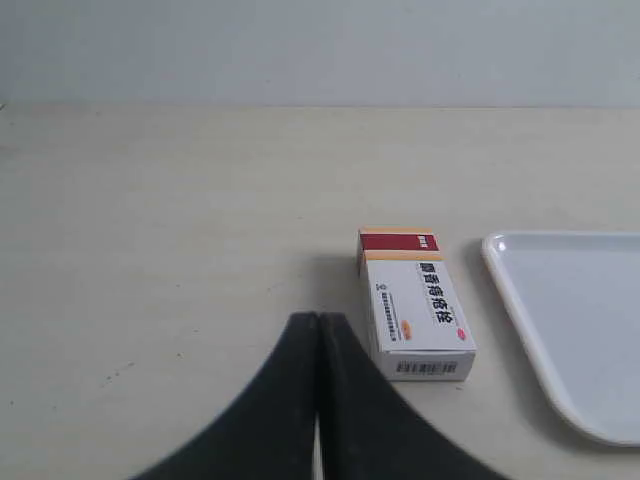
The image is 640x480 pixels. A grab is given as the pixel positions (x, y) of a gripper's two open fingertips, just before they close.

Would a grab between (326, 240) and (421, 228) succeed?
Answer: No

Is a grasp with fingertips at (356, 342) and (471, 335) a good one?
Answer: Yes

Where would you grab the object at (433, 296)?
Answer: [[346, 311], [464, 305]]

